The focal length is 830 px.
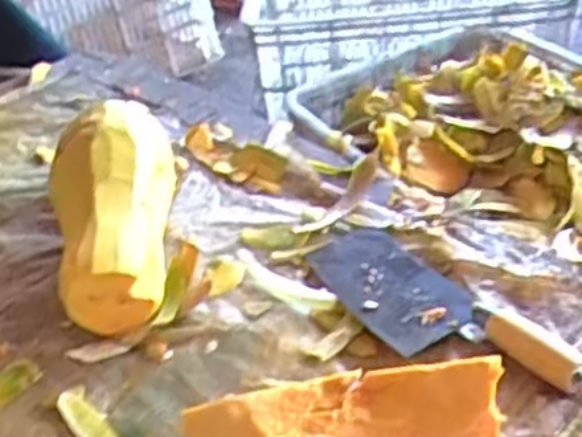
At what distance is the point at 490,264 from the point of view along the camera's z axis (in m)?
0.732

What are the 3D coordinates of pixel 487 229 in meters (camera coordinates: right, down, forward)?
(0.191, 0.011, 0.800)

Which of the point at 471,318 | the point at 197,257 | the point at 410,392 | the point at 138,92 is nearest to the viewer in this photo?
the point at 410,392

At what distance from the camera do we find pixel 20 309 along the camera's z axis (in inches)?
29.55

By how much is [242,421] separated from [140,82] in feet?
2.078

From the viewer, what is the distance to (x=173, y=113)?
1.018m

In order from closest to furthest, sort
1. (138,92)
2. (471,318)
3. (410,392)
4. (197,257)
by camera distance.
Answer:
(410,392) → (471,318) → (197,257) → (138,92)

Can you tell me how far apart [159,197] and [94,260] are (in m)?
0.133

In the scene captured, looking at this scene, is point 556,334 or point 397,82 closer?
point 556,334

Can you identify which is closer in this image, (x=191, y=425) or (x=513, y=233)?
(x=191, y=425)

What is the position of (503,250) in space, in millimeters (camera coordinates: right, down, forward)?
(195, 30, 756)

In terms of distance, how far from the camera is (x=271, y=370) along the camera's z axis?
66.5cm

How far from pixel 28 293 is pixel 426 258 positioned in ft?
1.195

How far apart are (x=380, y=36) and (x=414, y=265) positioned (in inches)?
22.49

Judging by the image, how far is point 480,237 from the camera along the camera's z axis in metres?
0.777

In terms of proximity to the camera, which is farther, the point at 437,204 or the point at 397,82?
the point at 397,82

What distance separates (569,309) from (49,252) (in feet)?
1.619

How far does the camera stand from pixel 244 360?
2.204 ft

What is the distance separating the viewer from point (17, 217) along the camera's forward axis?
34.82 inches

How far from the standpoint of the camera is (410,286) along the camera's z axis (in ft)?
2.330

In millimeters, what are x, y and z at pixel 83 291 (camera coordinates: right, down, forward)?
(-168, 60, 681)

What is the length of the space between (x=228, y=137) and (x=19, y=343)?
357 mm

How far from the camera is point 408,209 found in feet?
2.670
